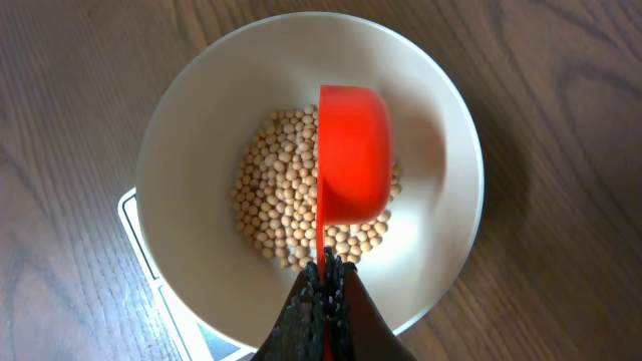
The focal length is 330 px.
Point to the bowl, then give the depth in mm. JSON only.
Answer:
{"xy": [185, 191], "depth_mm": 189}

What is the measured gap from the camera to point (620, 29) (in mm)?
248

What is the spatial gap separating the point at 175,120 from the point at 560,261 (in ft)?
0.885

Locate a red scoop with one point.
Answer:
(352, 164)

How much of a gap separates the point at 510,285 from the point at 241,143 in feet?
0.700

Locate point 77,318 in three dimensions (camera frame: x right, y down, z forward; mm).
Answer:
(-197, 115, 264)

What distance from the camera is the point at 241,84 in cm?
19.7

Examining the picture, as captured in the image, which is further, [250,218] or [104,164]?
[104,164]

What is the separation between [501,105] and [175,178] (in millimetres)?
238

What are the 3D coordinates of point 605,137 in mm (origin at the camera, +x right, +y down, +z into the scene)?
(211, -30, 237)

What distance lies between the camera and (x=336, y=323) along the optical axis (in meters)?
0.068

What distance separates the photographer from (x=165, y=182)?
0.580 feet

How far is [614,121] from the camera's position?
238 mm

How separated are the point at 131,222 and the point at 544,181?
1.033 ft

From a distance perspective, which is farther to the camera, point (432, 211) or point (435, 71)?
point (432, 211)

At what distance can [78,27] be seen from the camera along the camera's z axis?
309 millimetres

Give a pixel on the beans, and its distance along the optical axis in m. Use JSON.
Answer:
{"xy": [275, 201], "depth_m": 0.212}

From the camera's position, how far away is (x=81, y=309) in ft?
0.869

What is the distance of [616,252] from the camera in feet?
0.736

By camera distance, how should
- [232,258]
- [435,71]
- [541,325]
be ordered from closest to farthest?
[435,71] → [232,258] → [541,325]
